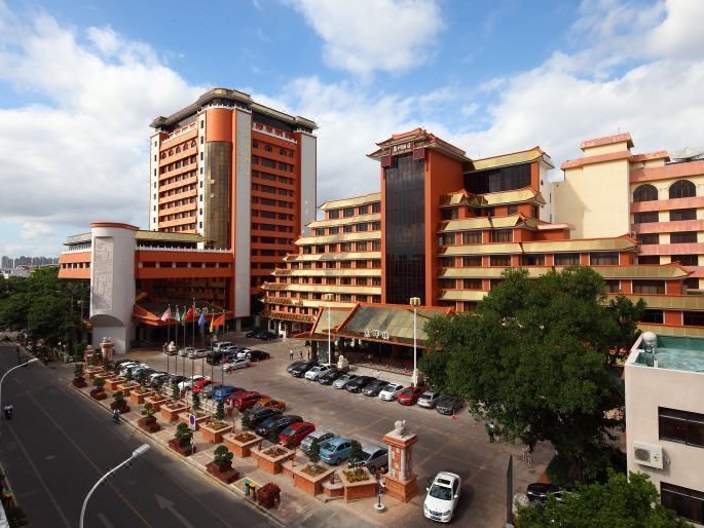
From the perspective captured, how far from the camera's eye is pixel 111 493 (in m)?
24.1

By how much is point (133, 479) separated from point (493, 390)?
74.8 feet

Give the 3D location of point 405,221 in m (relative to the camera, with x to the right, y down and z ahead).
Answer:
(7.50, -6.03, 59.38)

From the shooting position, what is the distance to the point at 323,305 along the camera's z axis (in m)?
70.0

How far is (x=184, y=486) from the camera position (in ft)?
82.5

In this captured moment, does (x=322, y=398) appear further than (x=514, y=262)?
No

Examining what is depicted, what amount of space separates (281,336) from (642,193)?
197 ft

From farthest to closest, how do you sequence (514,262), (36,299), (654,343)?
(36,299) > (514,262) > (654,343)

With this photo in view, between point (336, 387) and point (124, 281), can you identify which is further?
point (124, 281)

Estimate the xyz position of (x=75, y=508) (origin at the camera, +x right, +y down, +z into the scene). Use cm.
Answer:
(-1524, 1351, 2244)

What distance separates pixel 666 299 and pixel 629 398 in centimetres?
2991

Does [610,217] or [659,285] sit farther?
[610,217]

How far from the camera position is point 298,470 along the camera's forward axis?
2594 centimetres

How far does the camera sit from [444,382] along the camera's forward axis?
2971 cm

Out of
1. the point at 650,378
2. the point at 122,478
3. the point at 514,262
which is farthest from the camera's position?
the point at 514,262

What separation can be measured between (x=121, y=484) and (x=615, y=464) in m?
29.2

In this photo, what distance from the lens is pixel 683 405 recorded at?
16992 millimetres

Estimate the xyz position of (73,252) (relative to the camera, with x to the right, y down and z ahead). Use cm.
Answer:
(-4874, -206, 7120)

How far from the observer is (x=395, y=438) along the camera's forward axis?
24.4m

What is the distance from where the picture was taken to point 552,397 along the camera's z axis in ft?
71.3

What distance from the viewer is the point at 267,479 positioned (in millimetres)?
26412

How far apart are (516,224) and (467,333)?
29.2 metres

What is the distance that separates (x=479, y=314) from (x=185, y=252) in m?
59.8
